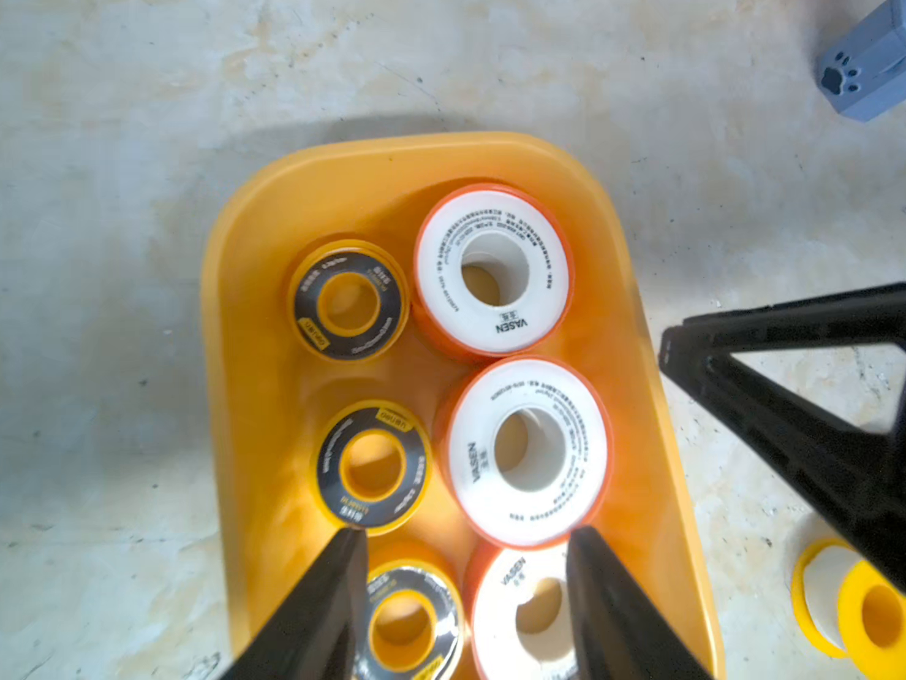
<question>Tap the yellow spool at column 882, row 622 on its right side, camera view. Does the yellow spool at column 882, row 622 end up closer or farther, relative to the sealing tape at column 490, row 246?</question>
<answer>closer</answer>
<question>Counting pixel rows from the top of the image, which of the sealing tape at column 490, row 246 or the yellow spool at column 882, row 622 has the lower row index?</question>
<answer>the sealing tape</answer>
<question>Approaching the sealing tape at column 490, row 246 to sweep it apart from the yellow spool at column 882, row 622: come at it from the right or left, in camera terms?</question>
<answer>right</answer>
